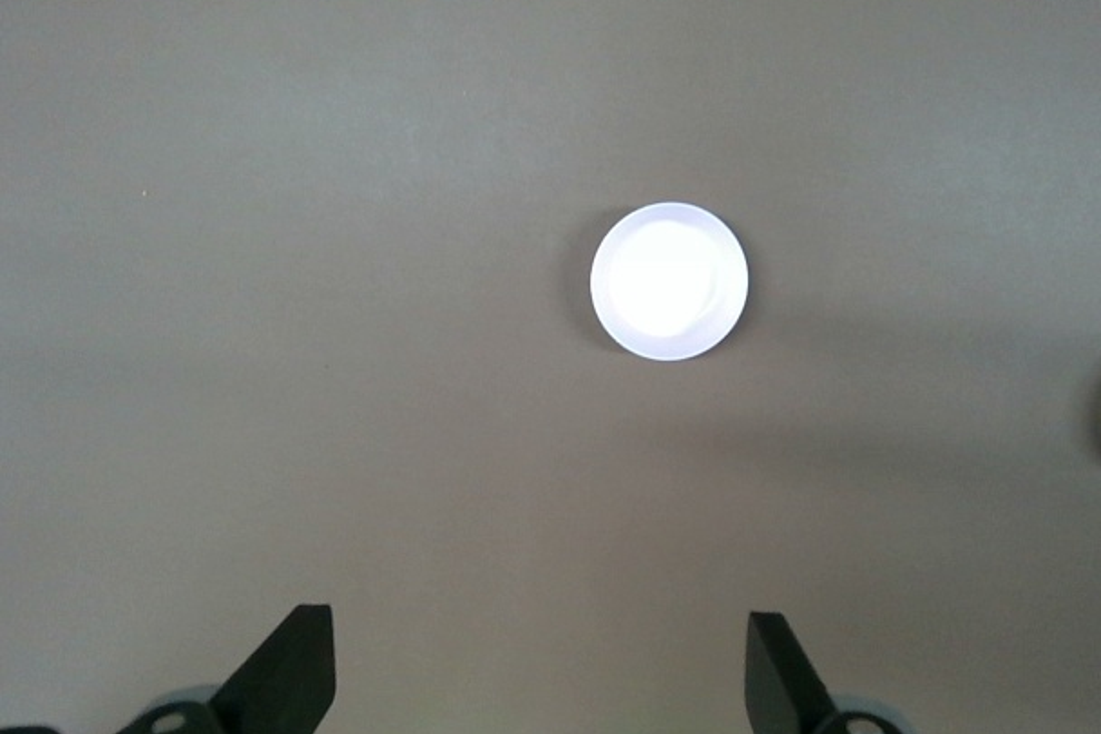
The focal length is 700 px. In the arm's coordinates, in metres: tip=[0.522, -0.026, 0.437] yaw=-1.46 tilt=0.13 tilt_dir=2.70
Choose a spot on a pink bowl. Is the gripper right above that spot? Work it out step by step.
Pink bowl: pixel (669, 281)
Where the gripper would land: (607, 357)
Offset right in the image ≈ 0.052 m
Offset up in the image ≈ 0.064 m
Image right, in the arm's axes = (cos(yaw), sin(yaw)) = (cos(-1.46), sin(-1.46)) = (0.111, -0.994)
Image up, in the arm's axes = (-sin(yaw), cos(yaw)) = (0.994, 0.111)
Move = offset right * image right + offset up * image up = 0.052 * (0.111, -0.994) + 0.064 * (0.994, 0.111) = (0.069, -0.045) m
Goal = tip + move = (0.522, -0.026) + (0.069, -0.045) = (0.591, -0.071) m
Distance to move = sqrt(0.069^2 + (-0.045)^2) = 0.082 m
Lined up (within 0.02 m)? 0.082 >= 0.02, so no
